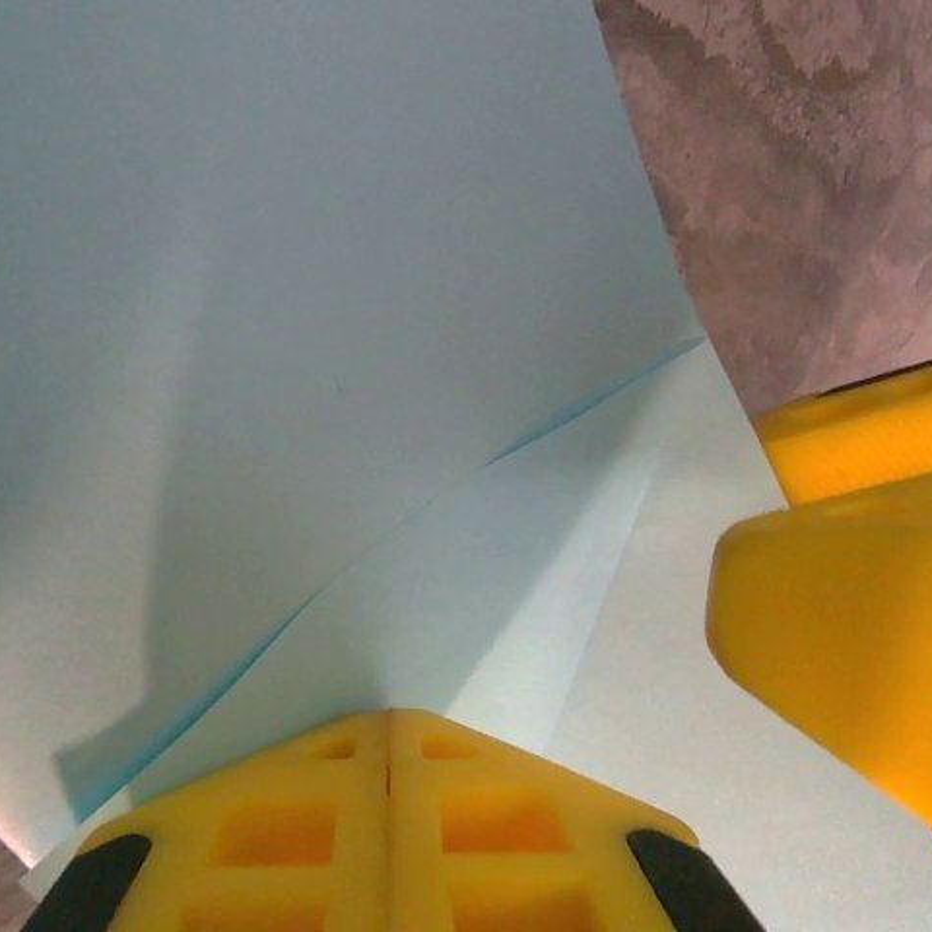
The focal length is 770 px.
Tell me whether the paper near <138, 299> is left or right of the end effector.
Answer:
left
